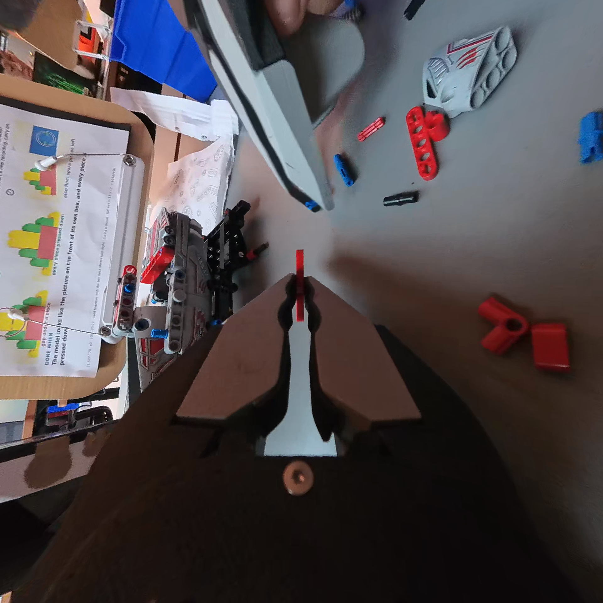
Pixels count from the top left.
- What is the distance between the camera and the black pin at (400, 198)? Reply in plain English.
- About 4.9 inches from the camera.
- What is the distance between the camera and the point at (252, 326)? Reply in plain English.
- About 3.7 inches from the camera.
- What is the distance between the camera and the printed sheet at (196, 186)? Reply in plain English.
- About 11.2 inches from the camera.
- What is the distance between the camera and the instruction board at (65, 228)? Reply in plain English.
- About 10.9 inches from the camera.
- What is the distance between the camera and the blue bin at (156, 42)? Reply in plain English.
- About 10.4 inches from the camera.
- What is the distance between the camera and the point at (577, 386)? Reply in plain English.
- About 3.2 inches from the camera.
